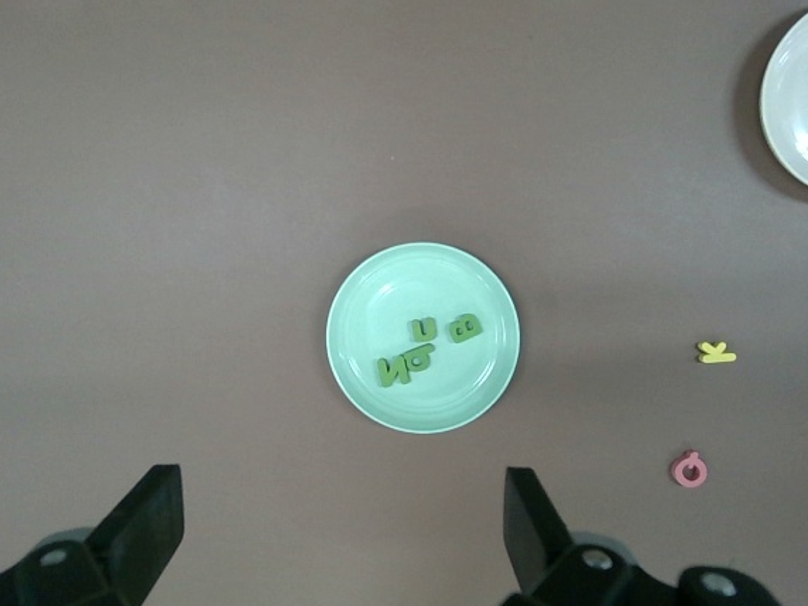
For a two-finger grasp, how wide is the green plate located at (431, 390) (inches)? That'd be about 7.9 in.
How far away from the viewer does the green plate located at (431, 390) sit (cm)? Approximately 59.3 cm.
